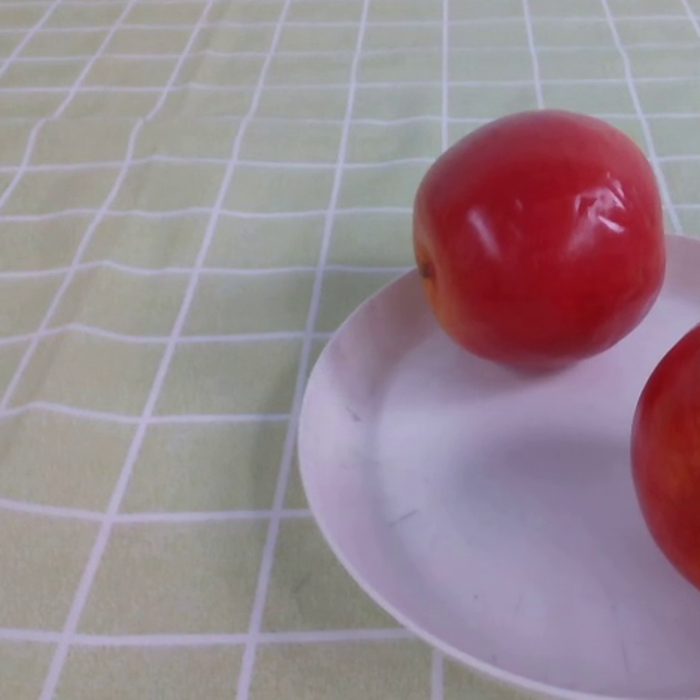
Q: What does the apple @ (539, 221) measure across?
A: 2.9 in.
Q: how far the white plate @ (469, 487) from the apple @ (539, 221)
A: 3.2 in.
